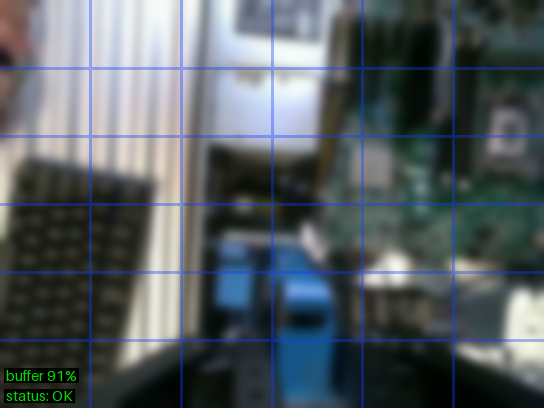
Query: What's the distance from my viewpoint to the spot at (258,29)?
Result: Roughly 19.2 cm.
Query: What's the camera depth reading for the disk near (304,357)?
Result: Approximately 11.2 cm.
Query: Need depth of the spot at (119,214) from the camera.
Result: Its depth is about 33.0 cm.
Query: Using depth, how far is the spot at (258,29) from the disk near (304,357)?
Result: approx 17.4 cm
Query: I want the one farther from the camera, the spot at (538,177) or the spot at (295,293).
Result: the spot at (538,177)
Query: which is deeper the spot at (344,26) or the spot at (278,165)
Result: The spot at (344,26) is the farther one.
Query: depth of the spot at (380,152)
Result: 34.7 cm or so.
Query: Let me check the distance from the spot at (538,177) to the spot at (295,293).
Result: Estimated: 38.8 cm.
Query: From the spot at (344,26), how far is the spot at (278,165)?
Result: Just about 17.8 cm.
